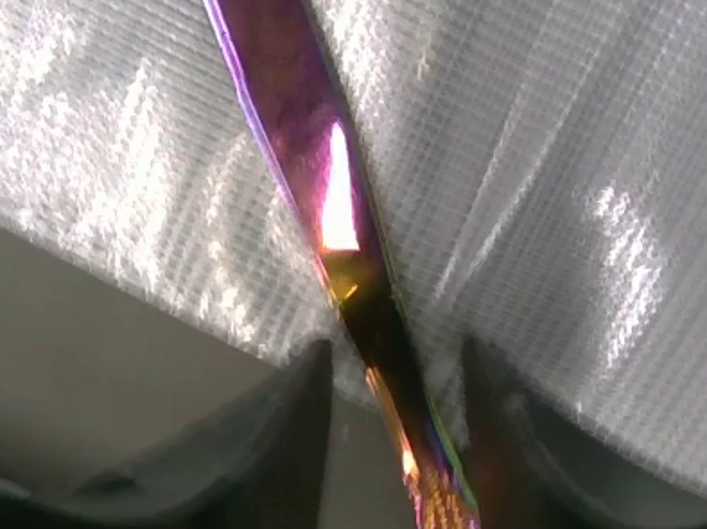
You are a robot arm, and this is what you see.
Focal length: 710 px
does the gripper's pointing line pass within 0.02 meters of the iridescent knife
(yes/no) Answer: No.
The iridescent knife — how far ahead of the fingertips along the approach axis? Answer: 0.03 meters.
